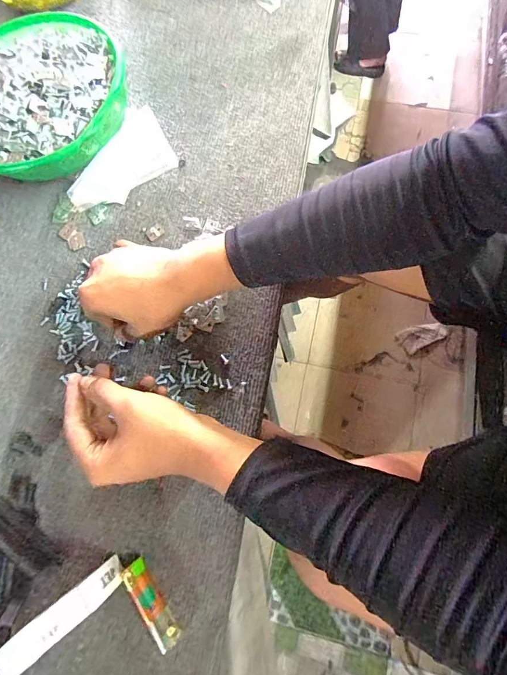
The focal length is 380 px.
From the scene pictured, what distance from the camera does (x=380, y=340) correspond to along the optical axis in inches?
56.49

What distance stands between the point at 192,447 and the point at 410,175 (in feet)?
0.93

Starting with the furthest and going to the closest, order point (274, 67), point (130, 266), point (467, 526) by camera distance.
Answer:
point (274, 67)
point (130, 266)
point (467, 526)

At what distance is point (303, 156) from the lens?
1.554ft

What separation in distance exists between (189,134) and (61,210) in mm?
195

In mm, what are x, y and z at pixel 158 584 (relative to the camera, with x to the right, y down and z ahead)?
(-89, 232, 421)

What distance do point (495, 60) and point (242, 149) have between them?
1.61 meters

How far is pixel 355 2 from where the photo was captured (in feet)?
4.26

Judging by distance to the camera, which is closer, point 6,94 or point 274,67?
point 6,94

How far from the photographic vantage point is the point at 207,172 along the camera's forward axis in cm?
47.9

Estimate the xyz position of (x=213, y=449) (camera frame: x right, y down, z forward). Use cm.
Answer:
(-3.0, 8.6, 32.9)

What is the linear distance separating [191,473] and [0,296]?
0.34 metres

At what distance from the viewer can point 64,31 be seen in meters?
0.43

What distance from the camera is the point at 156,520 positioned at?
0.44 metres

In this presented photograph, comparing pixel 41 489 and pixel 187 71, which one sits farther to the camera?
pixel 187 71

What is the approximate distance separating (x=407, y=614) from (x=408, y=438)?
122.8 cm

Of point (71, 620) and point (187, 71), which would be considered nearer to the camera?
point (71, 620)

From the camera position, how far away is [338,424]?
1451 mm

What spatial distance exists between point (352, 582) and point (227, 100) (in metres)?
0.55

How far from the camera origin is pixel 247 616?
97.8cm

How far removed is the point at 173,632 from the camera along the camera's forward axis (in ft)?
1.35

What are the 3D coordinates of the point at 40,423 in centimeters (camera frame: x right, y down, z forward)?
(-23.3, 8.8, 45.9)

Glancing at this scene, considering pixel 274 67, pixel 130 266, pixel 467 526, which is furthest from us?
pixel 274 67
